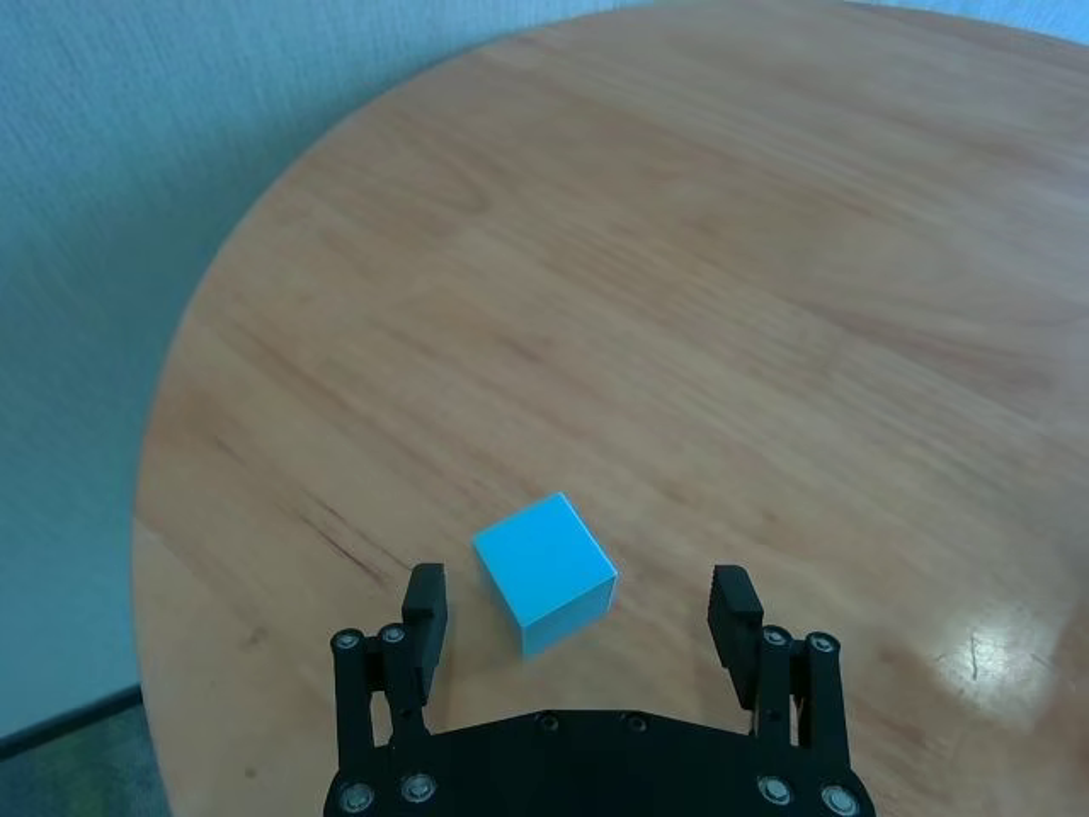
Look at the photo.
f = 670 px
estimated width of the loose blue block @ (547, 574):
3.1 cm.
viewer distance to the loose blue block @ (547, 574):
18.0 cm.
